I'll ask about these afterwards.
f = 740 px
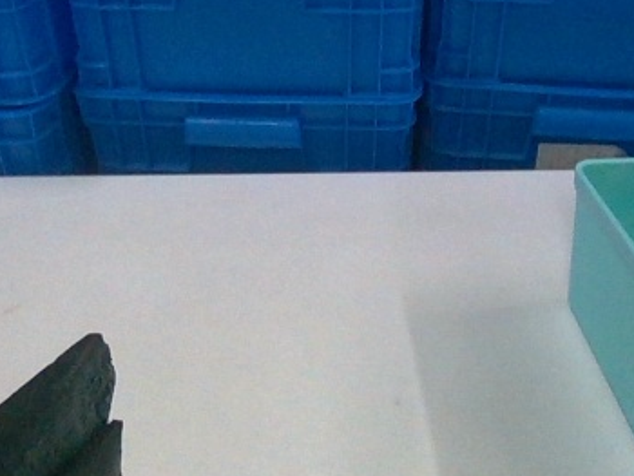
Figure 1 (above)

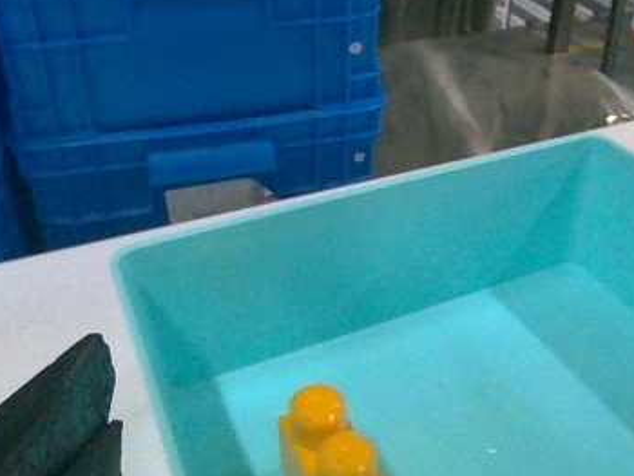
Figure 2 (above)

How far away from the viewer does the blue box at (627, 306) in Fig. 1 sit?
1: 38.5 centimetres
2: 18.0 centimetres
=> 1
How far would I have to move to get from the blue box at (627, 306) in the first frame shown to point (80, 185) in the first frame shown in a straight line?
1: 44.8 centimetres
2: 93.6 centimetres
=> 1
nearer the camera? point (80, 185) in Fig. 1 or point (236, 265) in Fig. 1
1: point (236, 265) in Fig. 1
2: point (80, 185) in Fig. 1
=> 1
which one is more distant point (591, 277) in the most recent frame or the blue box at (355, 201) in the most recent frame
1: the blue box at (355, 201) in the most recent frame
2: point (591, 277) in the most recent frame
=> 2
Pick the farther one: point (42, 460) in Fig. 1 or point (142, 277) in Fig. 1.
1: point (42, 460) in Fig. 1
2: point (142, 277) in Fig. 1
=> 2
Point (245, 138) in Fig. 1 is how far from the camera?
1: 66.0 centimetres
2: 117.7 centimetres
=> 1
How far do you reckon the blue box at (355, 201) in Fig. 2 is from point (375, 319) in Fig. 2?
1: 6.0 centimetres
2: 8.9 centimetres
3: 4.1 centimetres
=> 2
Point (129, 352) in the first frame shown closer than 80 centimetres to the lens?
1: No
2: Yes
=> 2
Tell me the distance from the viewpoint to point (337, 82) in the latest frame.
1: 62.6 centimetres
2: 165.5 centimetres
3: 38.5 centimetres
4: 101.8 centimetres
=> 1
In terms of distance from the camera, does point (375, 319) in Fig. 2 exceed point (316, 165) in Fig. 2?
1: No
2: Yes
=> 1
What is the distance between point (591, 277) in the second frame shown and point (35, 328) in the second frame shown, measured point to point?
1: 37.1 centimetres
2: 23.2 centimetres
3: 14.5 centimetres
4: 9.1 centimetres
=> 1
